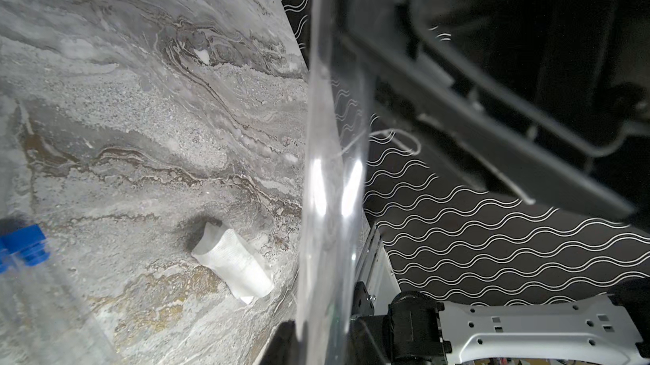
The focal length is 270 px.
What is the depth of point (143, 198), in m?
0.217
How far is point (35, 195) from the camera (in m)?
0.163
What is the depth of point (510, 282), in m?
0.604
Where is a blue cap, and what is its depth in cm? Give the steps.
Location: (24, 242)
Edges: (19, 229), (34, 265)
Span in the image = sqrt((34 - 19)^2 + (265 - 229)^2) = 39 px
Physical span ≈ 2.1 cm
Distance = focal length * physical span / span in the image = 270 * 2.1 / 39 = 14.5 cm
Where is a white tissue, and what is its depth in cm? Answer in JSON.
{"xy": [222, 251], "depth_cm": 25.4}
